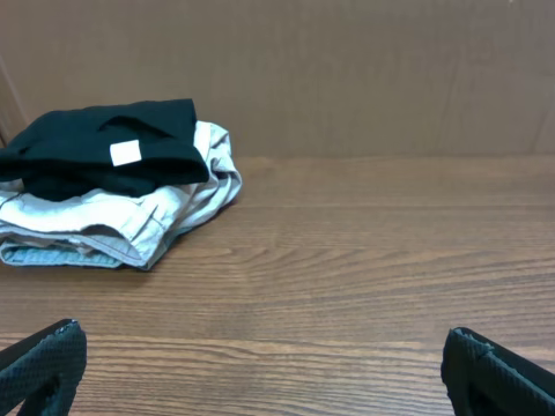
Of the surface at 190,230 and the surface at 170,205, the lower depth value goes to the surface at 170,205.
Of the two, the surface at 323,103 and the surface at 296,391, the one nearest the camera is the surface at 296,391.
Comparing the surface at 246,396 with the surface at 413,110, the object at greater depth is the surface at 413,110.
